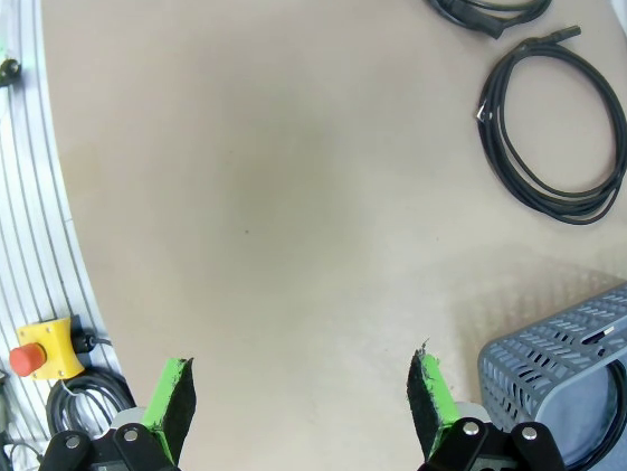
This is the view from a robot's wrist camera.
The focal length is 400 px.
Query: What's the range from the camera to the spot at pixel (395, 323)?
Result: Approximately 0.320 metres
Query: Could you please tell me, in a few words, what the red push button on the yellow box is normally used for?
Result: Stopping a machine in an emergency
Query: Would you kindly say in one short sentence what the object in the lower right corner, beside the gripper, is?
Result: It is a grey-blue plastic basket with holes in its sides.
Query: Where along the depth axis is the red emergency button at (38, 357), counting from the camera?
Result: Approximately 0.396 metres
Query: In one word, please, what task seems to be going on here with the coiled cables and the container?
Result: Tidying
